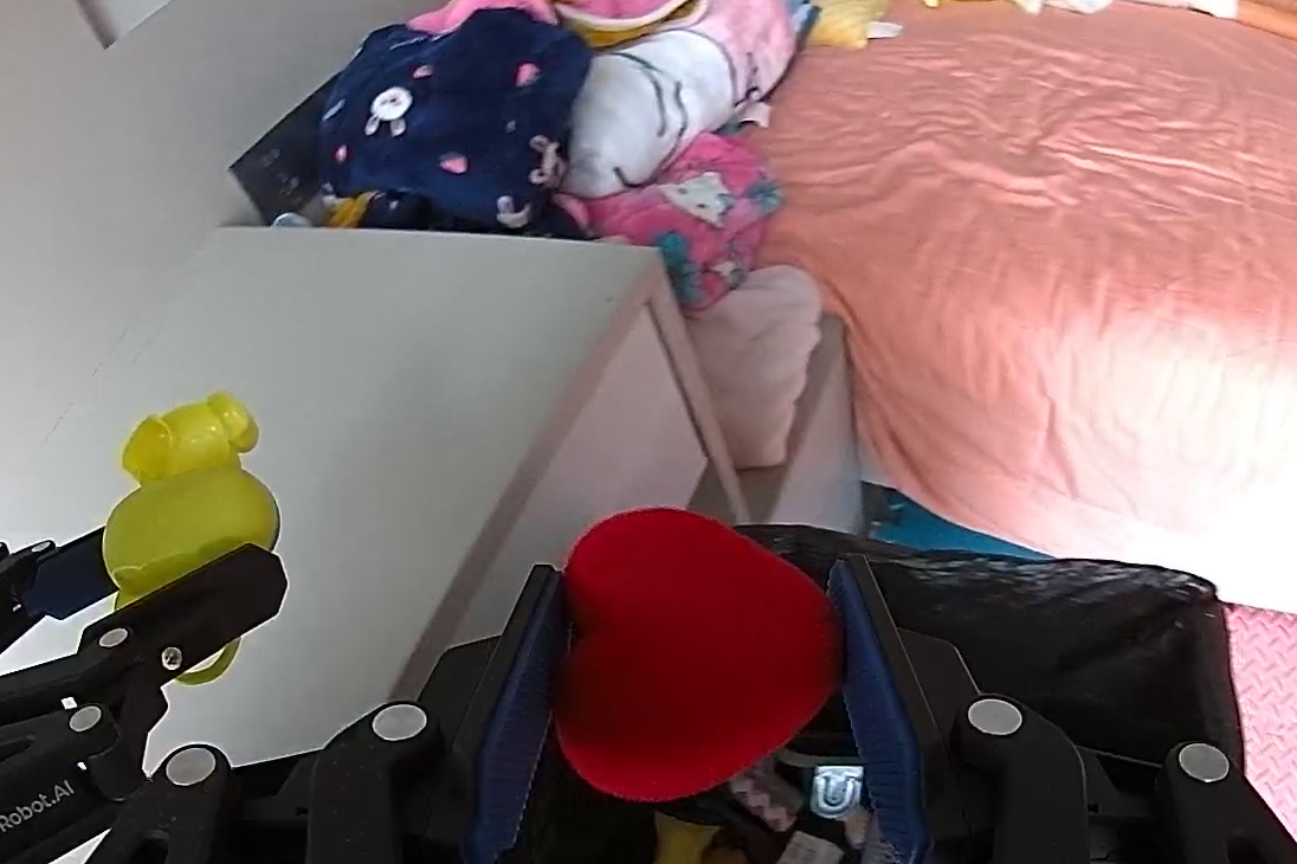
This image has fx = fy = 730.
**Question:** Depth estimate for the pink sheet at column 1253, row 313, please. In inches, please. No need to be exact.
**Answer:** 23 inches

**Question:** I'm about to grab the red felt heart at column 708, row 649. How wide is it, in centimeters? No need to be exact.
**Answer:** 4 centimeters

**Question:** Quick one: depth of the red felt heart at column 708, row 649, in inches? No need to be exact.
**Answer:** 4 inches

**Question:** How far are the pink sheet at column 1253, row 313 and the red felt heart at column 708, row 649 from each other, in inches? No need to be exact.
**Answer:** 29 inches

